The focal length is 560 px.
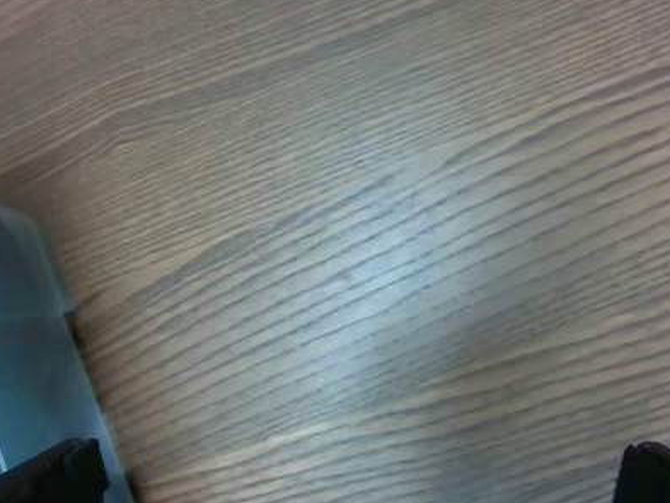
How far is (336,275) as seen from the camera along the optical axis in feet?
1.059

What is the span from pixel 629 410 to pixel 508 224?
12.0 cm

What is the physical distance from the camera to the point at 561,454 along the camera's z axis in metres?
0.292

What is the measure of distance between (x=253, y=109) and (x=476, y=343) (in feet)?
0.629

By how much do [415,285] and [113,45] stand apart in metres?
0.245

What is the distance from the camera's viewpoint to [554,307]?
0.984 ft

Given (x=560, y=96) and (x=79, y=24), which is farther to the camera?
(x=79, y=24)

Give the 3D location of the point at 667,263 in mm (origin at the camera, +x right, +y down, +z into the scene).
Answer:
(182, 6, 292)

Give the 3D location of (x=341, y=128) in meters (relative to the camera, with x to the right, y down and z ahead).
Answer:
(0.005, -0.073, 0.330)

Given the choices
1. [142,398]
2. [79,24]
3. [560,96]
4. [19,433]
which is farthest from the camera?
[79,24]

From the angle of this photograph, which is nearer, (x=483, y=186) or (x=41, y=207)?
(x=483, y=186)

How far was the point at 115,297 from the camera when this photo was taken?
0.345 m

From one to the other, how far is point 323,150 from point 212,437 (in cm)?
18.2

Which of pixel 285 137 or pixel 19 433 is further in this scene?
pixel 285 137

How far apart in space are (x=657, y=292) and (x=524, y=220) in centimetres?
8.1

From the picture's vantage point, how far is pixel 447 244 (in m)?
0.313

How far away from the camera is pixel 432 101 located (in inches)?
12.70

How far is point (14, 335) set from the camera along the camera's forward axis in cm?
29.0

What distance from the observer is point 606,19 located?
0.310 m

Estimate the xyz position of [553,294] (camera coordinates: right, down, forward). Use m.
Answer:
(0.122, 0.024, 0.301)

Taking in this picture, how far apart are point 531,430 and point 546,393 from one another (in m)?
0.022

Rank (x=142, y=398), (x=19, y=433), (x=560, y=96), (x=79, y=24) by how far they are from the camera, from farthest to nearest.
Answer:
1. (x=79, y=24)
2. (x=142, y=398)
3. (x=560, y=96)
4. (x=19, y=433)

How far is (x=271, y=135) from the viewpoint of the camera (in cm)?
33.8
